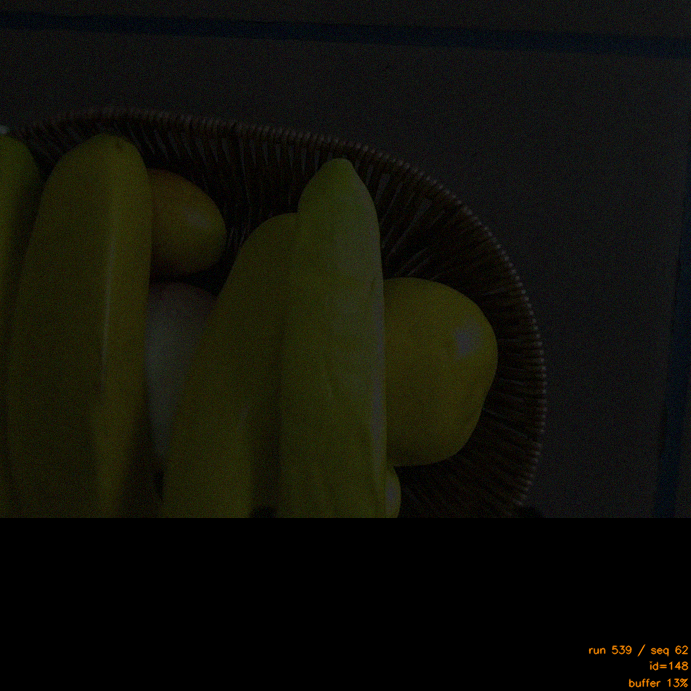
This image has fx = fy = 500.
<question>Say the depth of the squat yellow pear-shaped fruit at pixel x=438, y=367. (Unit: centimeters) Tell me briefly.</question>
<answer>Around 18.5 cm.</answer>
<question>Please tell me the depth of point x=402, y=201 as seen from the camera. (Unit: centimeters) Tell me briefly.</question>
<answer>About 22.7 cm.</answer>
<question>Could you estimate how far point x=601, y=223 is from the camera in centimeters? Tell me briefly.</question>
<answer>That's 25.2 cm.</answer>
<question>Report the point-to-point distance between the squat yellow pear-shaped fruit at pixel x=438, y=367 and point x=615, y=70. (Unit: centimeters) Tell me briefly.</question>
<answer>That's roughly 18.1 cm.</answer>
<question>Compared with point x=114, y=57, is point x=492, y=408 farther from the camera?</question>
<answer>no</answer>
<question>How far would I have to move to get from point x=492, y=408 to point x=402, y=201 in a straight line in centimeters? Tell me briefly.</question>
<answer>Best guess: 10.4 cm.</answer>
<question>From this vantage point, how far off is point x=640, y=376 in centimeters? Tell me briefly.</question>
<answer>25.0 cm, roughly.</answer>
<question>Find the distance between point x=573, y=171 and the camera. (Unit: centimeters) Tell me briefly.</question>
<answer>25.3 cm or so.</answer>
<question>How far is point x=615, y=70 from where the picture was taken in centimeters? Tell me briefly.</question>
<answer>Its depth is about 25.0 cm.</answer>
